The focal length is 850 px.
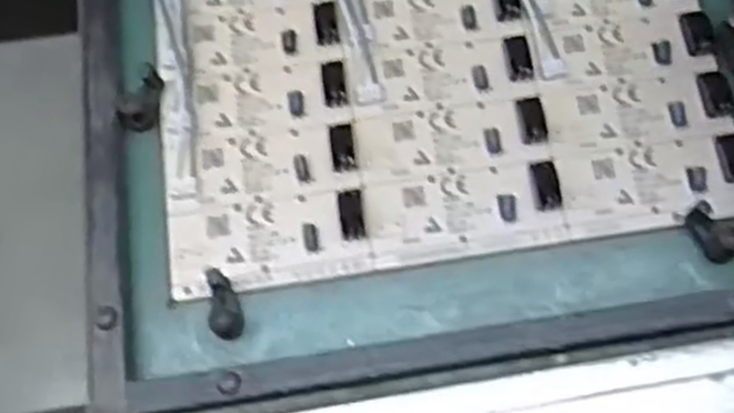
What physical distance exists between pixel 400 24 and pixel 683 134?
107 millimetres

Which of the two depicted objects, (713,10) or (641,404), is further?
(713,10)

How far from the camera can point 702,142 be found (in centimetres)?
28.0

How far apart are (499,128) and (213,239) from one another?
0.336ft

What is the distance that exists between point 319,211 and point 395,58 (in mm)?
62

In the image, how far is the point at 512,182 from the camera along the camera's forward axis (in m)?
0.281

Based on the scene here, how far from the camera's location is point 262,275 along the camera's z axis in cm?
27.8

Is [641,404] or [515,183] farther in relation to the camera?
[515,183]

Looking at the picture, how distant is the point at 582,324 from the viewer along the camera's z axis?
258 millimetres

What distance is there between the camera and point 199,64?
0.301m

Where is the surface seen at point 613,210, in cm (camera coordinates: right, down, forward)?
(8.2, 0.1, 27.7)

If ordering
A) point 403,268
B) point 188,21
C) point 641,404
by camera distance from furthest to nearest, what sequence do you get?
point 188,21
point 403,268
point 641,404

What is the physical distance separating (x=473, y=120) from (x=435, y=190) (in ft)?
0.093

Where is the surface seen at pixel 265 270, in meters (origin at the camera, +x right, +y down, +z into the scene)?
(-0.032, 0.020, 0.279)

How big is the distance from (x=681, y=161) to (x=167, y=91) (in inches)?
7.00

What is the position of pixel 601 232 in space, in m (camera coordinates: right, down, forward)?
(0.078, 0.008, 0.275)

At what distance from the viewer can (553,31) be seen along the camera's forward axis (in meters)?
0.295

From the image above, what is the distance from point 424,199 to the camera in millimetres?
282

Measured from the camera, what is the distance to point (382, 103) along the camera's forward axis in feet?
0.959

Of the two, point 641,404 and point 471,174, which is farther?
point 471,174

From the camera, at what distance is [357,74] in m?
0.295

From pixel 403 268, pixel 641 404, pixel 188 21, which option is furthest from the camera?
pixel 188 21

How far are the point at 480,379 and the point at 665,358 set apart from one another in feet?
0.189
